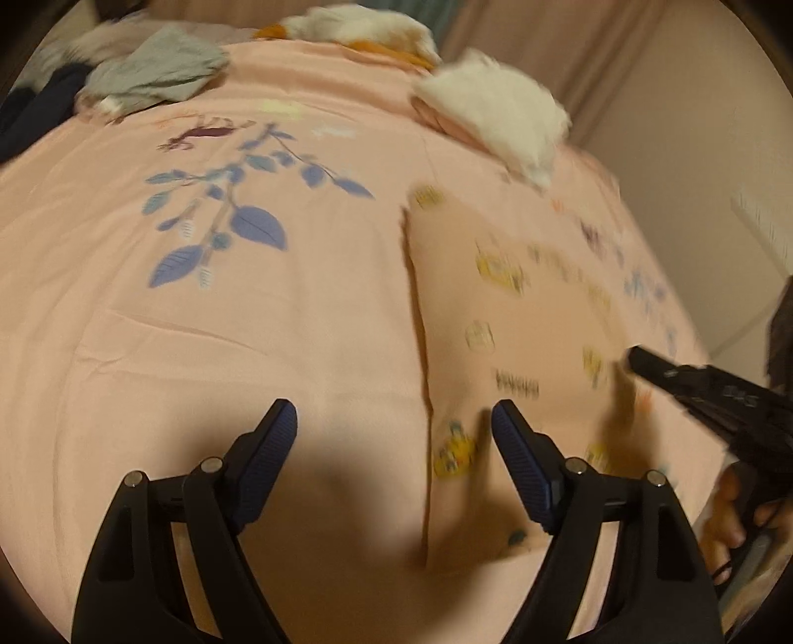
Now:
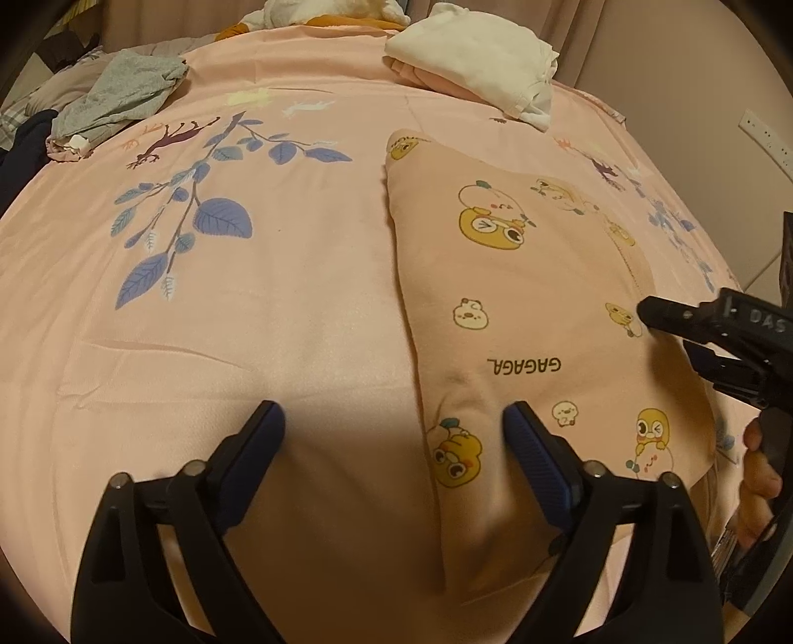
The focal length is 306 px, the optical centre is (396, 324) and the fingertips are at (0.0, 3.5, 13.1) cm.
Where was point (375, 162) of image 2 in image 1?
[395, 203]
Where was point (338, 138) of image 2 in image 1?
[363, 173]
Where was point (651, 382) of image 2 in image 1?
[607, 421]
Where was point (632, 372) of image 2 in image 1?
[594, 410]
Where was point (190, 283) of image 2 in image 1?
[225, 279]
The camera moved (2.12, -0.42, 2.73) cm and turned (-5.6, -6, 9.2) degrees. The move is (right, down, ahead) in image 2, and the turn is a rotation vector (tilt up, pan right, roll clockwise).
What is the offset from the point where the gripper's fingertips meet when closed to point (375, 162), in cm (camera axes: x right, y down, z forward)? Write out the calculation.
In image 1: (395, 203)
Lens distortion: noticeable, but triangulation still works here
With the camera's turn undone = (395, 203) rotated by (5.6, 6, -9.2) degrees = (405, 166)
Disparity in x = 405 - 375 = 30 px
Pixels from centre = 405 - 396 = 9 px
Depth = (focal length * move right - pixels from centre * move ahead) / disparity = (306 * 2.12 - 9 * 2.73) / 30 = (648.72 - 24.57) / 30 = 624.15 / 30 = 20.8 cm
Right of the camera ~ -1.6 cm
Down from the camera ~ -12.3 cm
From the fingertips = (right, down, depth) - fingertips = (-1.6, -12.3, 20.8) - (0.0, 3.5, 13.1) = (-1.6, -15.8, 7.7) cm
Between the fingers? no
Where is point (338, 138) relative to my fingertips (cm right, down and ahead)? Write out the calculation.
In image 1: (363, 173)
Lens distortion: too large to triangulate
Depth by eye ~ 23.3 cm
Right of the camera ~ -5.2 cm
Down from the camera ~ -16.7 cm
From the fingertips = (right, down, depth) - fingertips = (-5.2, -16.7, 23.3) - (0.0, 3.5, 13.1) = (-5.2, -20.2, 10.2) cm
Between the fingers? no
